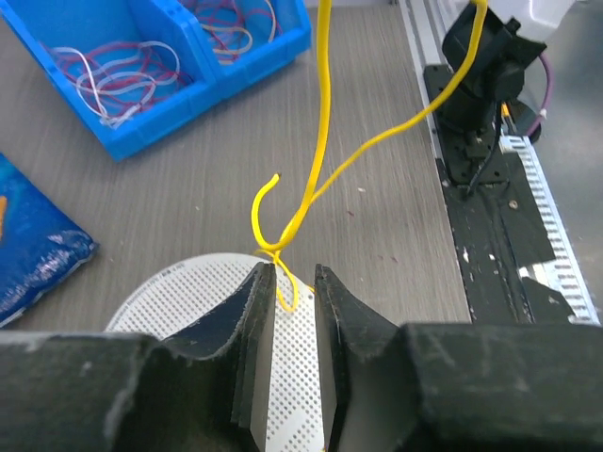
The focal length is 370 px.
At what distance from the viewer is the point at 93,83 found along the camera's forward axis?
0.493 m

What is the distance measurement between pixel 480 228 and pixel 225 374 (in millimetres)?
427

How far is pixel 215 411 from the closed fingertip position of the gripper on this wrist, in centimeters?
9.5

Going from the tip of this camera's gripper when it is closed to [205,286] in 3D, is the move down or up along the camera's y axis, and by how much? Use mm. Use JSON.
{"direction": "down", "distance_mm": 33}

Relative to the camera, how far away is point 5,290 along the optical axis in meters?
0.354

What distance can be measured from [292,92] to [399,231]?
9.72 inches

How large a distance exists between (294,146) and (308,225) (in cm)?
11.4

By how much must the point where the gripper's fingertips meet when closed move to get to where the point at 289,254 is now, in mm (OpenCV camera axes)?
(-10, 11, 256)

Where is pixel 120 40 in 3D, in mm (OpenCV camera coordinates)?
(-274, -282, 549)

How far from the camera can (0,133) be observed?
48.2 centimetres

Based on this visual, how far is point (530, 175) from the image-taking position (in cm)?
44.9

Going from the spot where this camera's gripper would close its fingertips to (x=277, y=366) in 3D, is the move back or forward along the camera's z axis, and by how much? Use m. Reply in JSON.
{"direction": "forward", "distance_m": 0.142}

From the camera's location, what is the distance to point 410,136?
18.85 inches

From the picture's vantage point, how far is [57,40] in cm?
50.3

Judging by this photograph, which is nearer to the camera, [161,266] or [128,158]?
[161,266]

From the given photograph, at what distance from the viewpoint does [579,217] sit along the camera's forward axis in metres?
0.423

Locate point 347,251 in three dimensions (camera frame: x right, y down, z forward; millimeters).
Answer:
(49, 26, 407)

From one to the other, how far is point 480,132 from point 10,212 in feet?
1.809

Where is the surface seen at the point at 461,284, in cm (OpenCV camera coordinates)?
(16.8, 6.0, 39.0)

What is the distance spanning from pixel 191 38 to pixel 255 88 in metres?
0.120

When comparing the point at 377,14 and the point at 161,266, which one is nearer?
the point at 161,266

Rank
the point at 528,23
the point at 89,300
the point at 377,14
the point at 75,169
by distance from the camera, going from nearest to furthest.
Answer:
the point at 528,23
the point at 89,300
the point at 75,169
the point at 377,14

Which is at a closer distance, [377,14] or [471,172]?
[471,172]

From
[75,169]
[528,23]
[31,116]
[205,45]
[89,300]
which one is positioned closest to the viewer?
[528,23]

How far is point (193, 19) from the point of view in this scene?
1.342 ft

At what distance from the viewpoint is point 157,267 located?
399 millimetres

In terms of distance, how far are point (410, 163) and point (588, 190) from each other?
214mm
